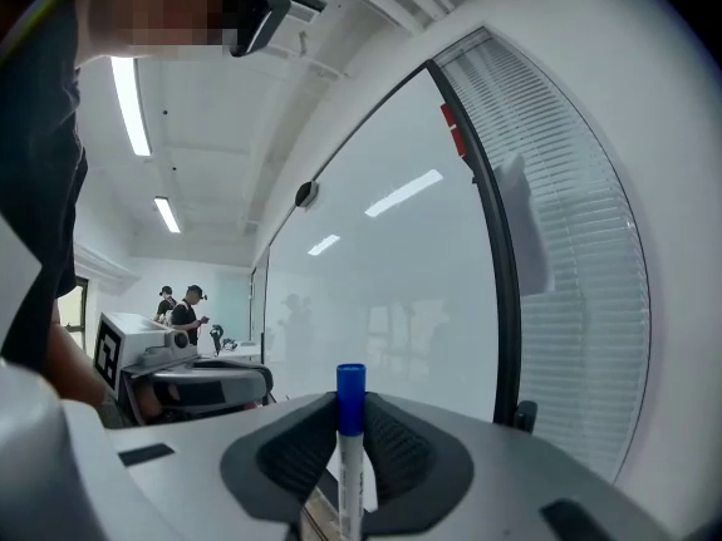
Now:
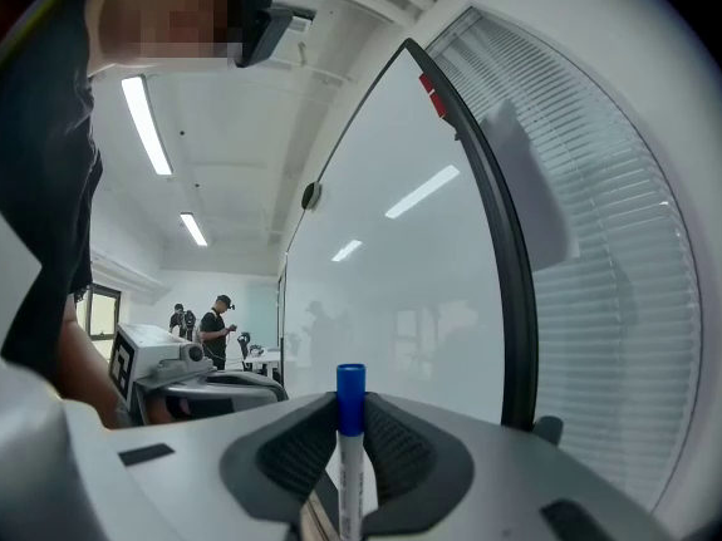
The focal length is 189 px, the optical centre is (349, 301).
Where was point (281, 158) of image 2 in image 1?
[265, 147]
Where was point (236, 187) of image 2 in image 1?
[215, 173]
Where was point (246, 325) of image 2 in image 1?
[218, 318]
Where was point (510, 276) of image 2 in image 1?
[505, 299]
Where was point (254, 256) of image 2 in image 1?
[228, 246]
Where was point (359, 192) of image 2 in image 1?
[365, 201]
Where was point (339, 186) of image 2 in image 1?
[335, 187]
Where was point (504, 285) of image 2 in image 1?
[499, 304]
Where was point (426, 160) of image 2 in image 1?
[440, 187]
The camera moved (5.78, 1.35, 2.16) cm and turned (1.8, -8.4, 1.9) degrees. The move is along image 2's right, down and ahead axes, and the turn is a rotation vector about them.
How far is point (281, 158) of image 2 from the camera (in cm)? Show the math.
Match in image 1: (265, 147)
Lens distortion: too large to triangulate
Depth ≈ 210.7 cm
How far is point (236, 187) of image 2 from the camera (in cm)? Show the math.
Match in image 1: (215, 173)
Lens distortion: too large to triangulate
Depth ≈ 256.9 cm
